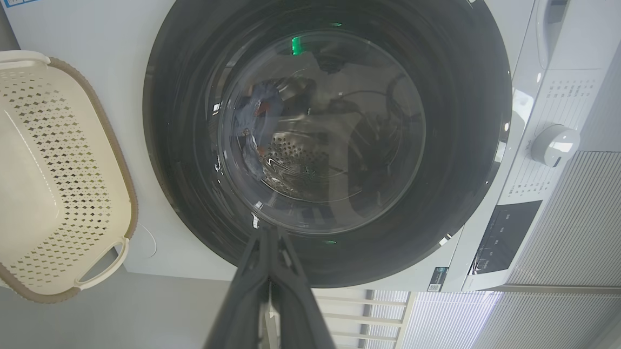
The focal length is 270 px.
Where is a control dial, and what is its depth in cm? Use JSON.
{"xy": [555, 146], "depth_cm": 31.1}
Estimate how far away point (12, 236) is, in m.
0.40
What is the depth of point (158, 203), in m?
0.49
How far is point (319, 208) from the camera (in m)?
0.46
